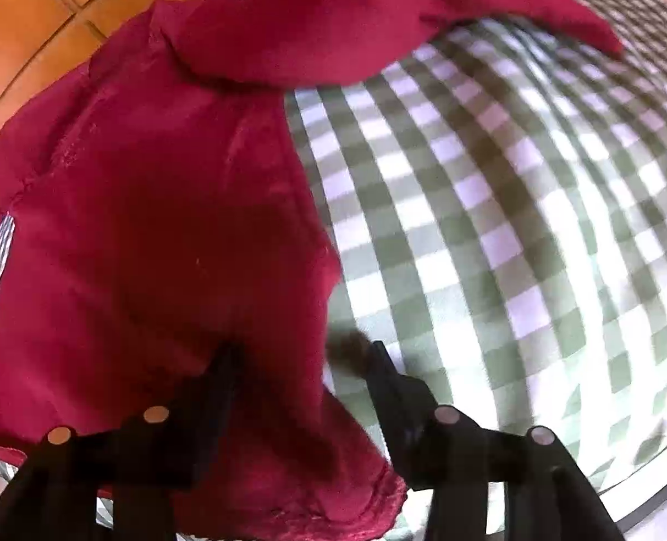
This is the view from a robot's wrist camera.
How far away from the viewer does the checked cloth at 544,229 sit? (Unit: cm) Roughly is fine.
12
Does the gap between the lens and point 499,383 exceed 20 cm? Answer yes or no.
no
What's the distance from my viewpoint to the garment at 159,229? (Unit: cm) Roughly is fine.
15
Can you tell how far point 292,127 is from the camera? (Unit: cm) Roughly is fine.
19
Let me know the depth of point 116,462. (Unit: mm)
56
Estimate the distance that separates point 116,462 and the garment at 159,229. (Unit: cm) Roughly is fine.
13
